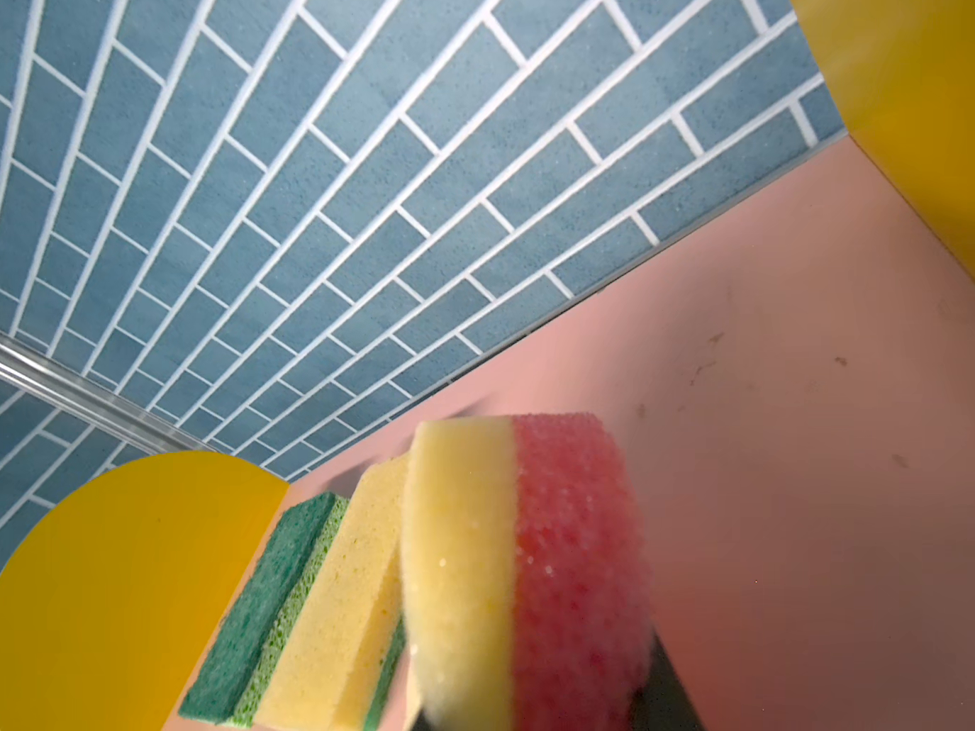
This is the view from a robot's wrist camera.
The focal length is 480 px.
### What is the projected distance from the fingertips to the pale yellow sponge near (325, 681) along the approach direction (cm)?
5 cm.

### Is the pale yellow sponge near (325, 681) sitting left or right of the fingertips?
Left.

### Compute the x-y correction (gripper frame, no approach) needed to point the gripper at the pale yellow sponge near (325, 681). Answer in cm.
Left by 9 cm / down by 12 cm.

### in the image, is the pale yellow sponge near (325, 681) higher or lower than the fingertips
Lower.

